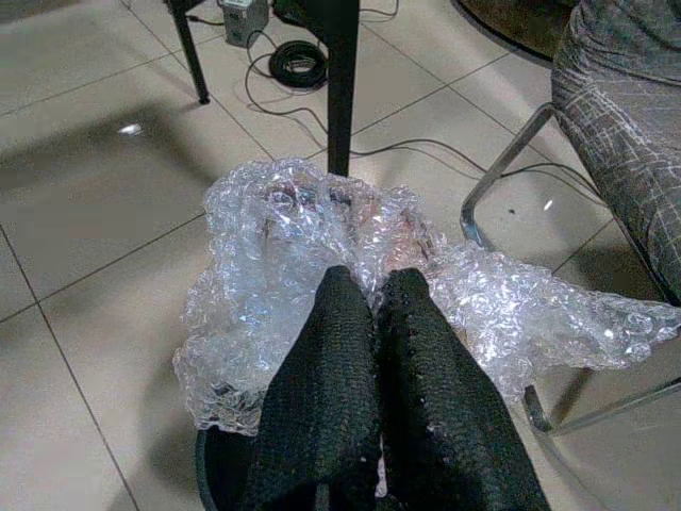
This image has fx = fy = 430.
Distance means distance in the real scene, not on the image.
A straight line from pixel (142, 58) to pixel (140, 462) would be 98.8 centimeters long.
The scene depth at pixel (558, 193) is 94.9 centimeters.
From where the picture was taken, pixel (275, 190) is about 12.4 centimeters away.
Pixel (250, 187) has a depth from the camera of 12.6 centimeters.
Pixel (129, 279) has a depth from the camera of 81.7 centimeters.
